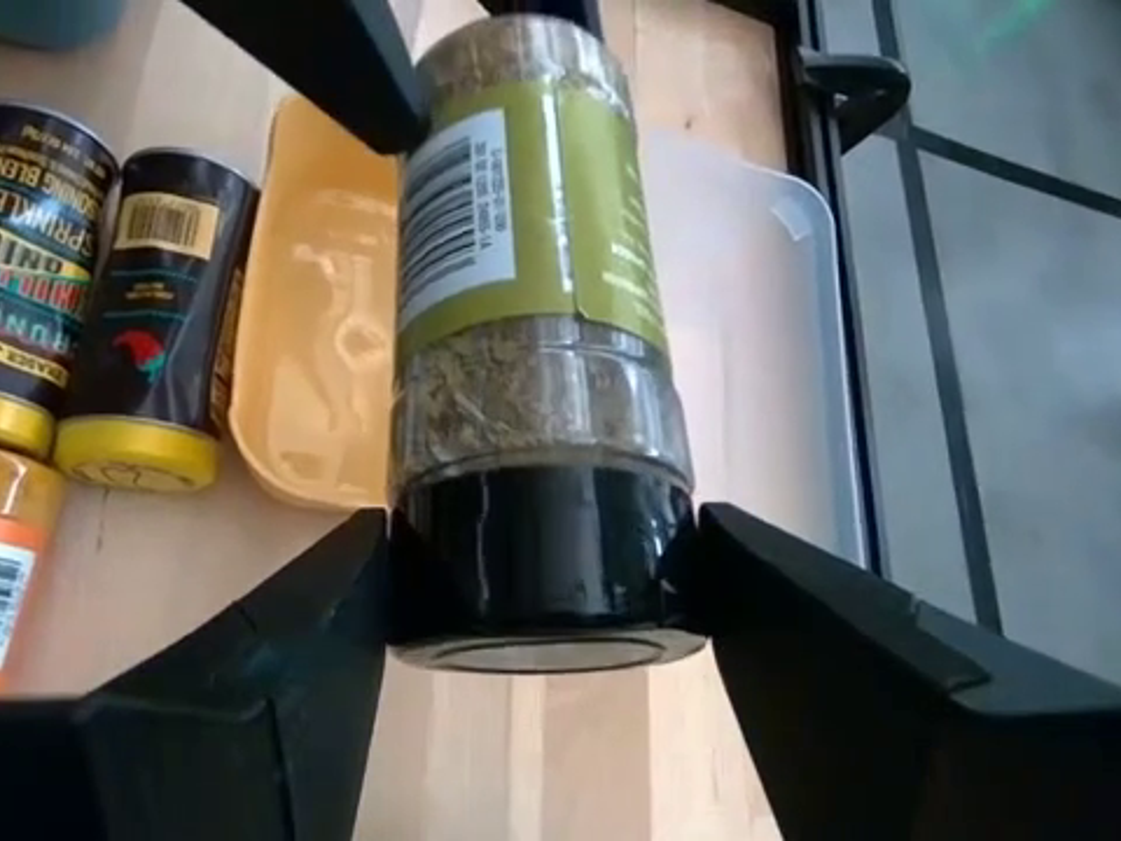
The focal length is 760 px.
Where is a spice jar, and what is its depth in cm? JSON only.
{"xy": [538, 440], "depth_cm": 9.4}
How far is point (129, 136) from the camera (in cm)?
29.9
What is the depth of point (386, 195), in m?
0.325
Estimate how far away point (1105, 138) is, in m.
2.293
